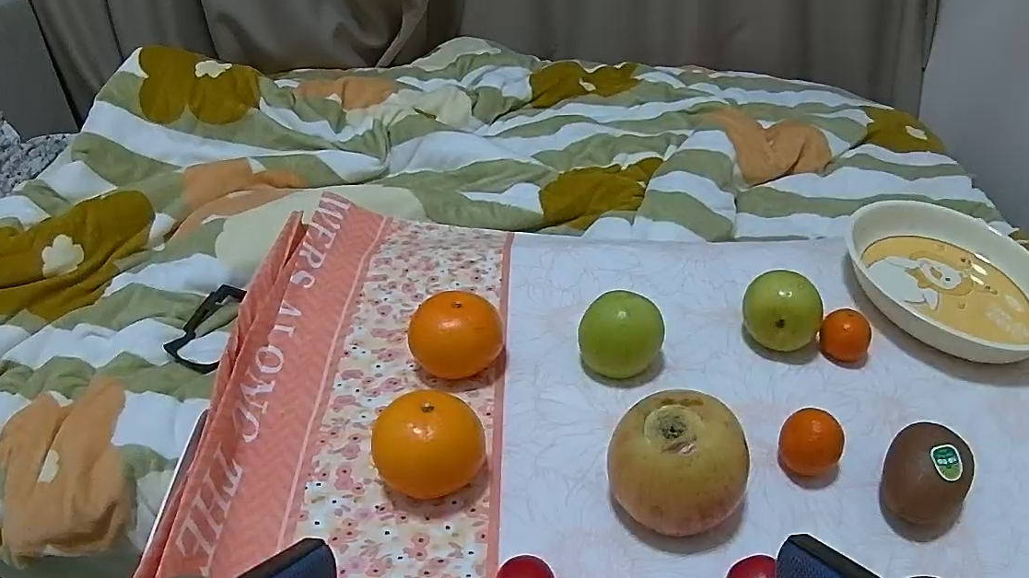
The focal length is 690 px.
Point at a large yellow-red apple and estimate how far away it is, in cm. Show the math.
Position in the image: (678, 462)
Opposite edges: (678, 390), (678, 537)
Size in pixels = 537 - 390 = 147 px
Physical size ≈ 7.2 cm
Depth = focal length * physical size / size in pixels = 690 * 7.2 / 147 = 33.8 cm
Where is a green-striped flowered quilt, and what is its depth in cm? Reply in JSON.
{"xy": [280, 179], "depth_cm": 95.5}
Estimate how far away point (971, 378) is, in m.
0.428
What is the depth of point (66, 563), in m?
0.598
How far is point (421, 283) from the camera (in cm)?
49.9
